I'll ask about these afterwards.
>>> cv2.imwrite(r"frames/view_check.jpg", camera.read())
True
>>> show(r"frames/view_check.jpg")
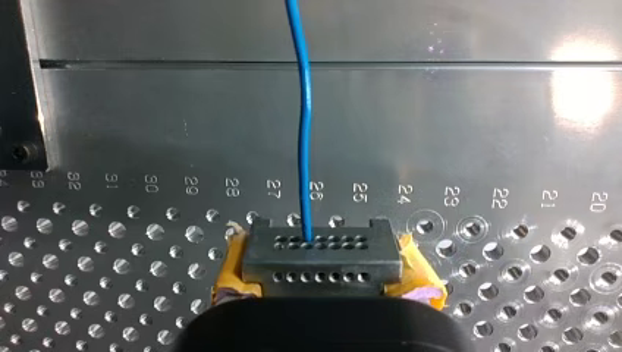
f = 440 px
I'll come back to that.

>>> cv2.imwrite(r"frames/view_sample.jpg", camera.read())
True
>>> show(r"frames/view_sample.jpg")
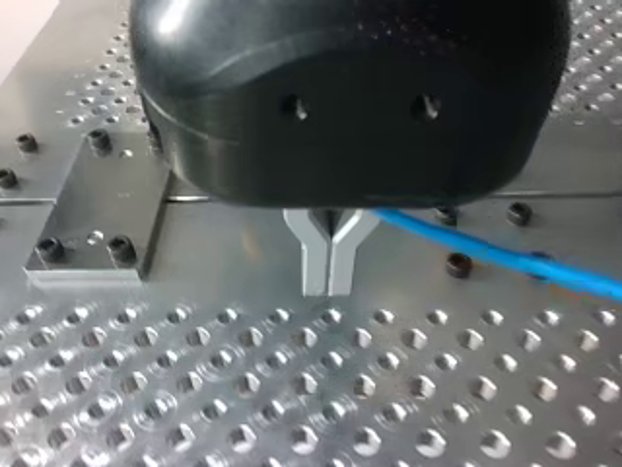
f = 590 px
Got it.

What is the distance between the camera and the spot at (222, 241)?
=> 25.6 centimetres
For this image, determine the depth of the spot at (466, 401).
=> 19.8 centimetres
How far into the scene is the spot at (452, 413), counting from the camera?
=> 19.5 centimetres
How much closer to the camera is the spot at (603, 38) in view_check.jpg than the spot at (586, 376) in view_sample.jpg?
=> 3.5 centimetres
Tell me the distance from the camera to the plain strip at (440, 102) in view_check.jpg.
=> 18.4 centimetres
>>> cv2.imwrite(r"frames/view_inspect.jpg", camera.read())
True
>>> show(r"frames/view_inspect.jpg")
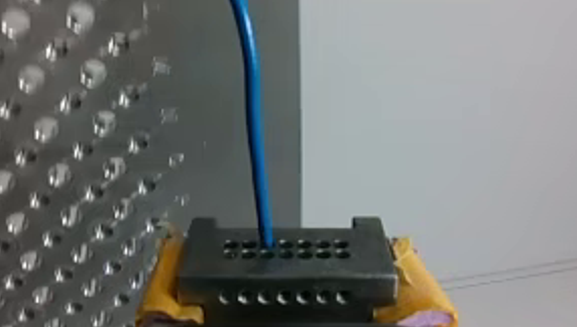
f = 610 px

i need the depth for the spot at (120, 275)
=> 25.7 centimetres
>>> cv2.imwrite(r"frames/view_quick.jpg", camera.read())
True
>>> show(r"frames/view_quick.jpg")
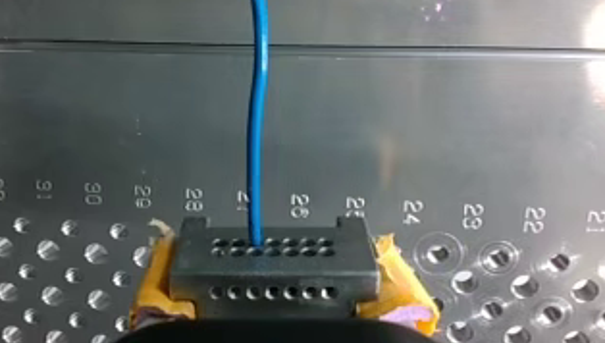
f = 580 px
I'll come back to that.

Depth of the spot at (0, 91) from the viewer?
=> 21.1 centimetres
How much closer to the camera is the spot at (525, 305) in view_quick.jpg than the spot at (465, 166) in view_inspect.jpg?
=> 57.4 centimetres
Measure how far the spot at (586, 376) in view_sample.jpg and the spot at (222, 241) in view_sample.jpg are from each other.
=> 14.8 centimetres
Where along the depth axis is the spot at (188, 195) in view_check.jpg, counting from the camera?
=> 21.2 centimetres
